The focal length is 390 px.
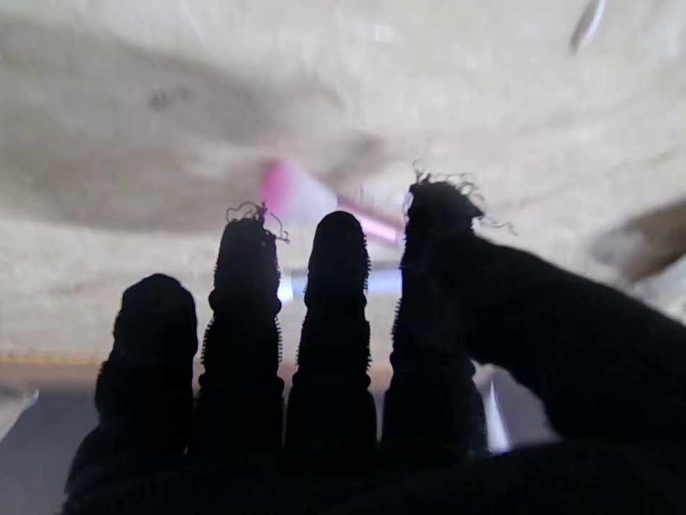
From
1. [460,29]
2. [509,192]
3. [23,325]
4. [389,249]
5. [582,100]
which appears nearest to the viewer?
[460,29]

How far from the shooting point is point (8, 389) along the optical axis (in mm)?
347

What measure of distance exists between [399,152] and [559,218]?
10.7cm

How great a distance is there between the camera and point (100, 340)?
33.5cm

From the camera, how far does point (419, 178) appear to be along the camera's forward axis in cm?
16.5

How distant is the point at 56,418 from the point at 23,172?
1.101ft

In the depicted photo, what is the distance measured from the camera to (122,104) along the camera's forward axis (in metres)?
0.113

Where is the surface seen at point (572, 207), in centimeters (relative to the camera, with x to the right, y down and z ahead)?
(10.8, -2.4, 19.9)

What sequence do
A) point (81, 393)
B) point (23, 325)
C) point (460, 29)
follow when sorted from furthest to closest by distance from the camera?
point (81, 393) > point (23, 325) > point (460, 29)

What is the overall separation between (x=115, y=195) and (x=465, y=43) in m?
0.139

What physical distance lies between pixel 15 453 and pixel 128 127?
0.382 m

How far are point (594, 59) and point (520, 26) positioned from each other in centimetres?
2.9

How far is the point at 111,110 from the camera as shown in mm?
114

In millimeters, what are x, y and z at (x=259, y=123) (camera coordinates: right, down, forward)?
(-28, -44, 127)

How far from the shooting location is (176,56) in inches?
4.01

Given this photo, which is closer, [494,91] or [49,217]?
[494,91]

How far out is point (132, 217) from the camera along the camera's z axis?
0.168m

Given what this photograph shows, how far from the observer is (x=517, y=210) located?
19.6 cm

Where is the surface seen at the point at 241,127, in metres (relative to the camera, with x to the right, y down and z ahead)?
(-0.034, -0.044, 0.128)

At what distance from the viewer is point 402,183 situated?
16.7 centimetres

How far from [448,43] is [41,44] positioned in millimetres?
109

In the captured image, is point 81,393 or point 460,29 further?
point 81,393

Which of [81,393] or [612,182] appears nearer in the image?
[612,182]
